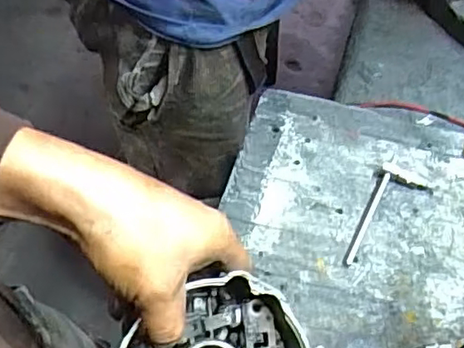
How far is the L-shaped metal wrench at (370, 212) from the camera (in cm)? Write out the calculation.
Edge pixels: (342, 264), (428, 185)
Real size across the view ≈ 9.9 cm
Size in the image = √((428 - 342)² + (264 - 185)²) = 117 px
Focal length ≈ 580 px
Depth = focal length × real size / size in the image = 580 × 9.9 / 117 = 49.1 cm
